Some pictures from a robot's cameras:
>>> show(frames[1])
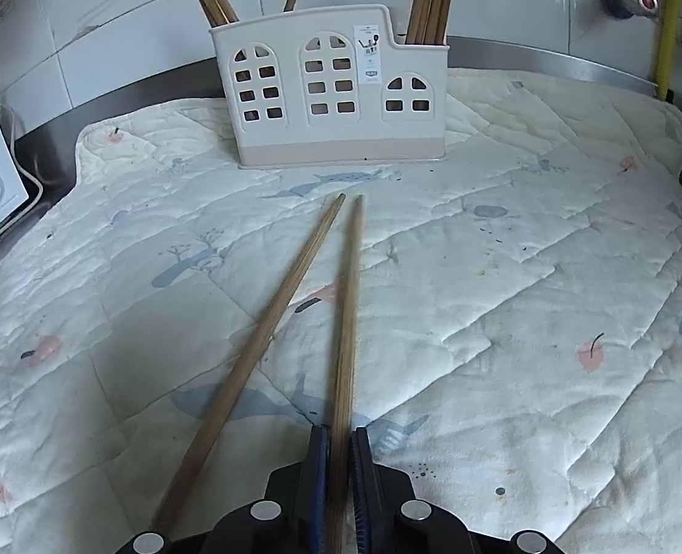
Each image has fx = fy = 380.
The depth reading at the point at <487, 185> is 0.274 m.
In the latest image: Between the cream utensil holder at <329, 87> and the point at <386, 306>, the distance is 0.207 m.
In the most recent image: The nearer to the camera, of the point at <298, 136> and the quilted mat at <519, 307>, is the quilted mat at <519, 307>.
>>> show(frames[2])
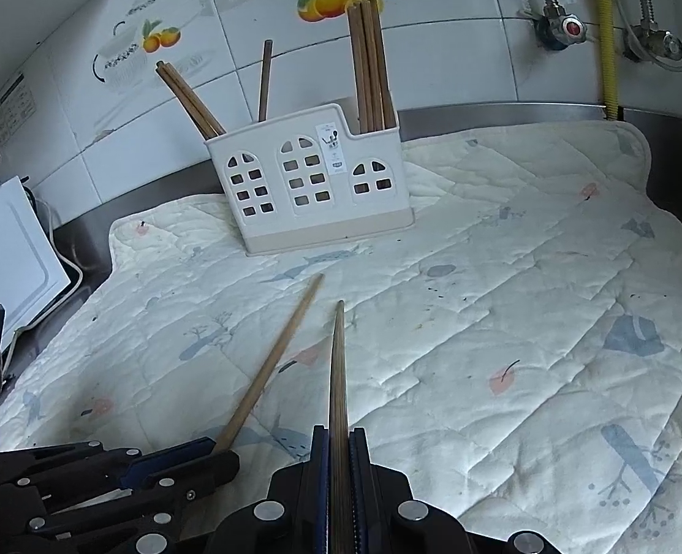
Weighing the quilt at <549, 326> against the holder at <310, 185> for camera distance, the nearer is the quilt.
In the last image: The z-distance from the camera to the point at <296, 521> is 0.069 m.
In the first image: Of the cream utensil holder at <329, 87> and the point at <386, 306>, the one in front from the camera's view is the point at <386, 306>.
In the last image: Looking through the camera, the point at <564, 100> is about 0.365 m away.
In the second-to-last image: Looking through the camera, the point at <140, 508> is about 0.101 m away.
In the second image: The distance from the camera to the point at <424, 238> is 0.357 m.
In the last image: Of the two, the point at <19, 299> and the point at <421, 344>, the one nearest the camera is the point at <421, 344>.
